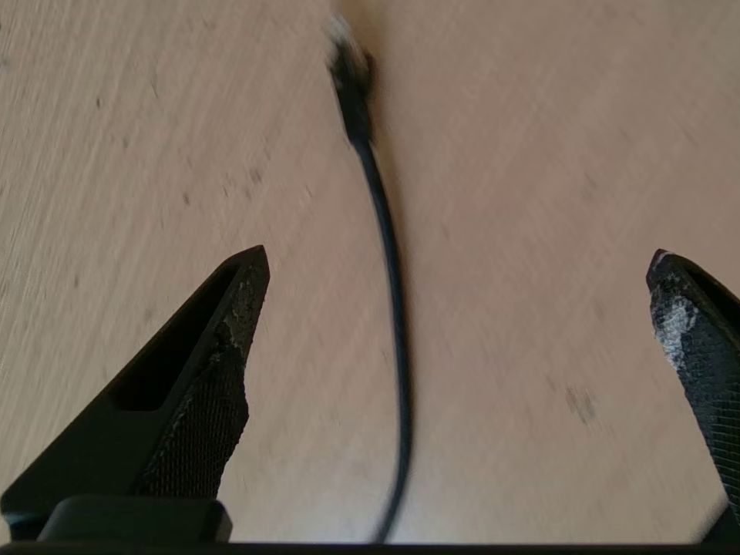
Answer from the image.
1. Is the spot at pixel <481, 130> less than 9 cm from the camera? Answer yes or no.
No
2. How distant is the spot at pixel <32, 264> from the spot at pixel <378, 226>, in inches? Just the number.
6.8
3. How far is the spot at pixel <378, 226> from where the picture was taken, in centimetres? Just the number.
20.1
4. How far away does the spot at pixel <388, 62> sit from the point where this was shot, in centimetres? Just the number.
19.2
